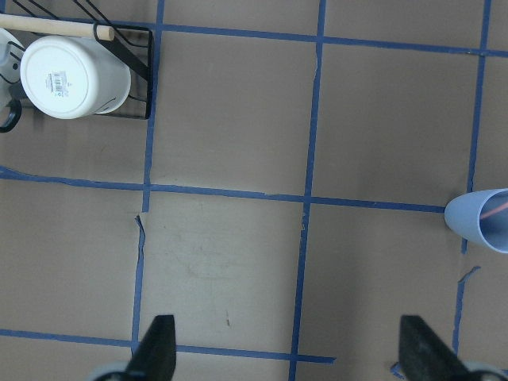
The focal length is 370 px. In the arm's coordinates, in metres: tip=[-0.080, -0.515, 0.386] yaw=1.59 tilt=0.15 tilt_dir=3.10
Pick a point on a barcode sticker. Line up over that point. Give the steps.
Barcode sticker: pixel (57, 78)
Going straight down, the gripper lands at: (265, 238)
Error right in the image ≈ -0.221 m
Error up in the image ≈ 0.192 m
Image right, in the arm's axes = (cos(yaw), sin(yaw)) = (cos(1.59), sin(1.59)) = (-0.019, 1.000)
Image up, in the arm's axes = (-sin(yaw), cos(yaw)) = (-1.000, -0.019)
Move = error right * image right + error up * image up = -0.221 * (-0.019, 1.000) + 0.192 * (-1.000, -0.019) = (-0.188, -0.225) m
Goal = tip + move = (-0.080, -0.515) + (-0.188, -0.225) = (-0.268, -0.740) m
Distance to move = sqrt((-0.188)^2 + (-0.225)^2) = 0.293 m
Lined up to begin with (within 0.02 m)? 0.293 >= 0.02, so no
